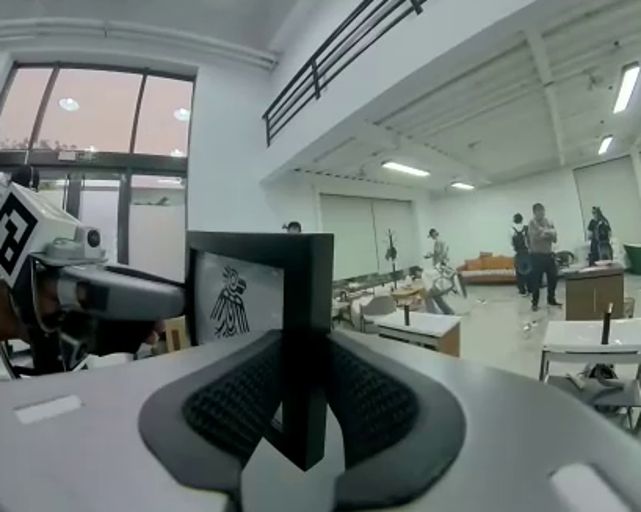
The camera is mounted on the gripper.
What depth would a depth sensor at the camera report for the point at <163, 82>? In this image, the depth of the point at <163, 82> is roughly 2.88m.
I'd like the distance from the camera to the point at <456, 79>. The z-distance from the camera to the point at <456, 79> is 1.74m.
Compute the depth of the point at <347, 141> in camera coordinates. The range from the camera to the point at <347, 141> is 3.09m.
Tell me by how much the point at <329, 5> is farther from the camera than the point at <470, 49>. The distance from the camera to the point at <329, 5> minus the distance to the point at <470, 49> comes out to 1.12m.
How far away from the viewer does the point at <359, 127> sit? From the viewpoint of this photo, the point at <359, 127> is 2.51m away.
